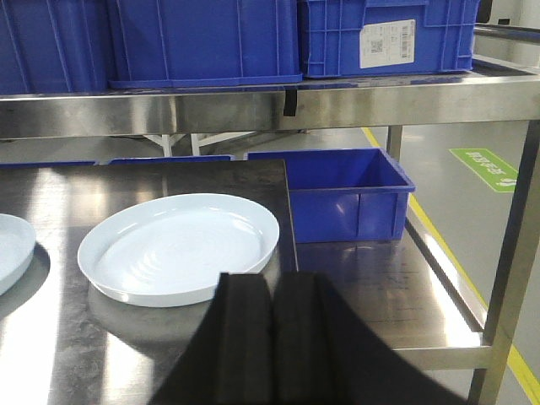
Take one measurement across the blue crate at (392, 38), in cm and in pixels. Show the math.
Real span ≈ 30.5 cm
Edges: (300, 38), (472, 38)
Span in pixels = 472 - 300 = 172 px
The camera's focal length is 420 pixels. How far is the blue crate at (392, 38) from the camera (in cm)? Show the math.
Distance = focal length × real span / span in pixels = 420 × 30.5 / 172 = 74.5 cm
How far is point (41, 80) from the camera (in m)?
0.661
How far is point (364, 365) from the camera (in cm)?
7.6
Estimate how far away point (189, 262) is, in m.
0.382
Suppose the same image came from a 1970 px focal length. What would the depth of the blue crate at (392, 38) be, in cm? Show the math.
Distance = focal length × real span / span in pixels = 1970 × 30.5 / 172 = 349.3 cm
